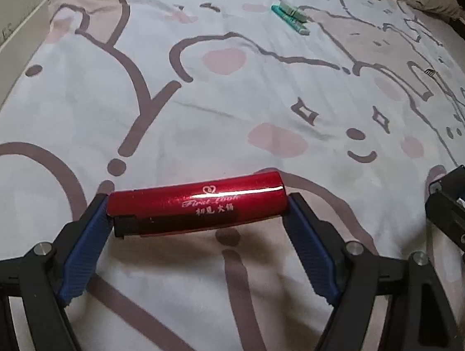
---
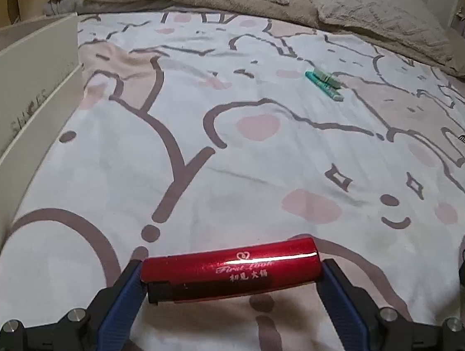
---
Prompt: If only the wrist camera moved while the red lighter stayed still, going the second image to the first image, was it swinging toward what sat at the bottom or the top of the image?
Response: the bottom

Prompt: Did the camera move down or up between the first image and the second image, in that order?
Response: up

